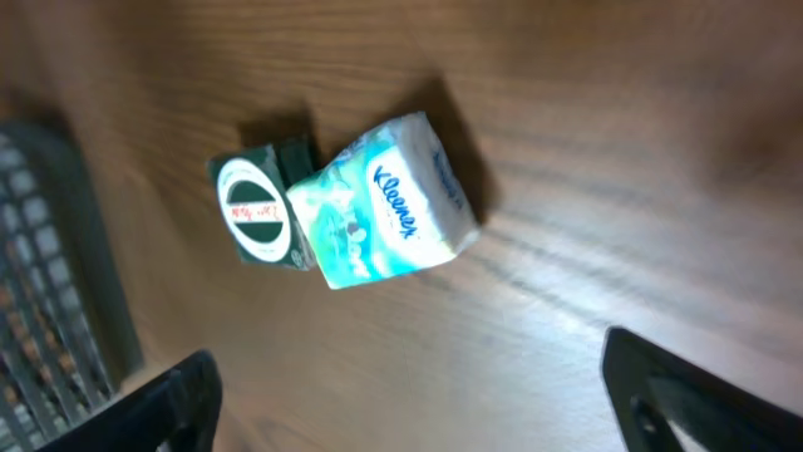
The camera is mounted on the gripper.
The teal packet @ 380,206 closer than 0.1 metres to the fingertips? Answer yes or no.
Yes
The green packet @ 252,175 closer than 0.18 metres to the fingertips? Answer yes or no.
Yes
